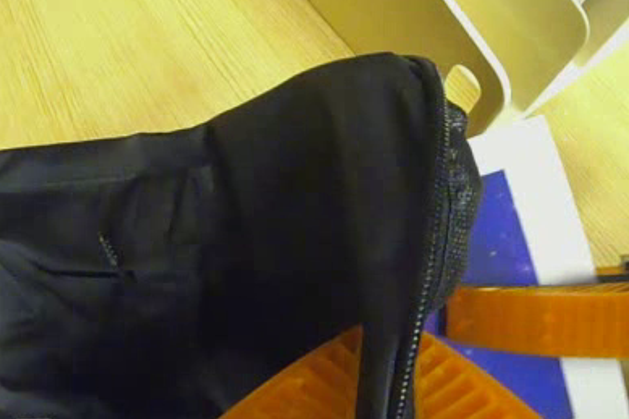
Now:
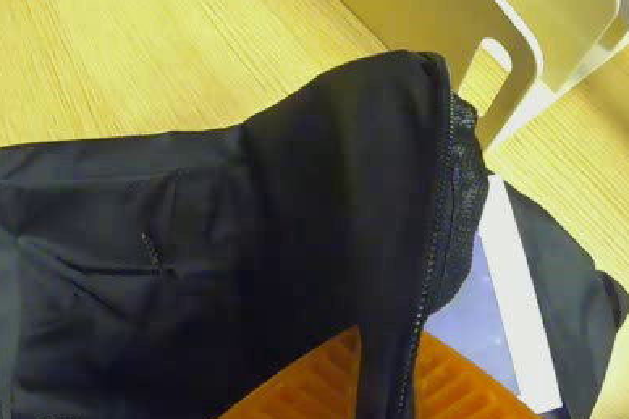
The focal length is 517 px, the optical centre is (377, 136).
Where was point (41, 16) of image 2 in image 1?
[22, 19]
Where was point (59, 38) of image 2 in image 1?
[40, 41]
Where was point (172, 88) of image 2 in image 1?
[150, 95]
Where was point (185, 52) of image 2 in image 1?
[163, 60]
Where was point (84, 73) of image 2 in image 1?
[65, 78]
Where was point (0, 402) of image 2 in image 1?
out of view
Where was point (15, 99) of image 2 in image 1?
out of view
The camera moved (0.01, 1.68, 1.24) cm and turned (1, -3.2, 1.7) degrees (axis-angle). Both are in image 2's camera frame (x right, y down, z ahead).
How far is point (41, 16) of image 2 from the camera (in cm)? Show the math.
Match in image 1: (22, 19)
Lens distortion: too large to triangulate
Depth ~ 36.4 cm
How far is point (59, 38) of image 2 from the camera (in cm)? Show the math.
Match in image 1: (40, 41)
Lens distortion: too large to triangulate
Depth ~ 35.8 cm
